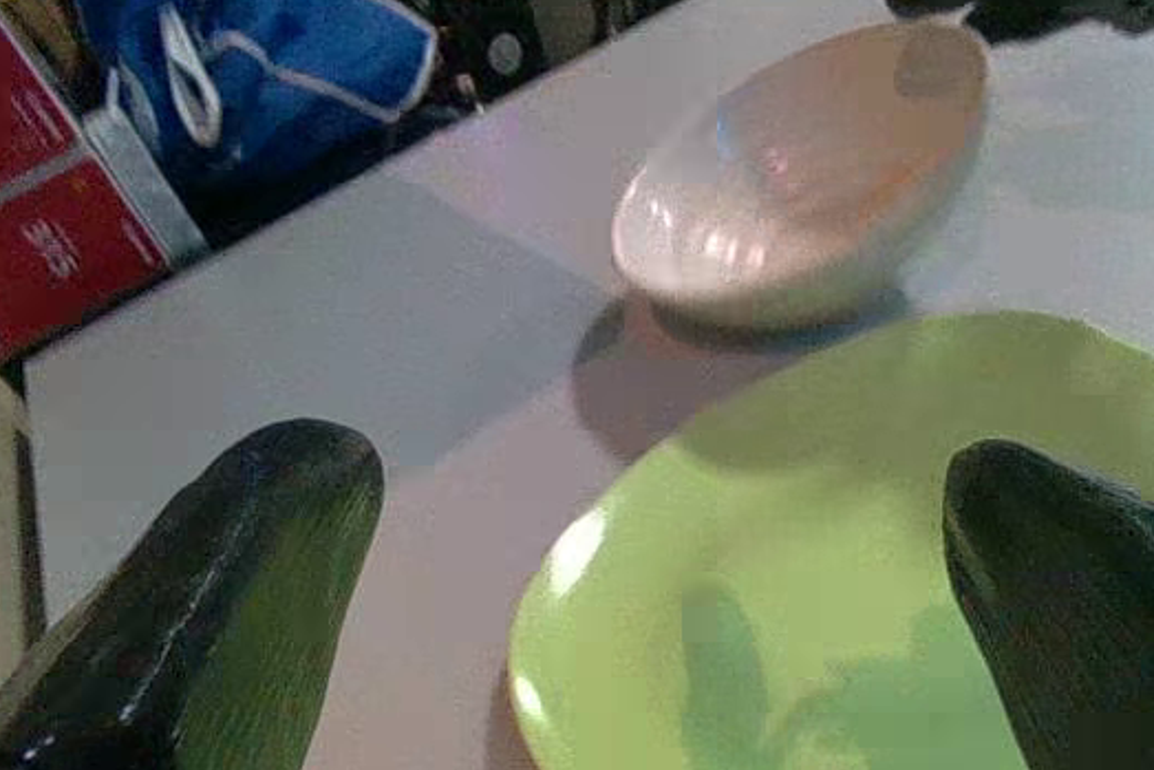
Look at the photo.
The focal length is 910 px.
> need width of the white bowl located at (775, 212)
Measure in inches. Leave out the unit.
6.1
> Find the distance between the plate located at (749, 682) and the camera. Measure in inches. Leave out the unit.
9.8
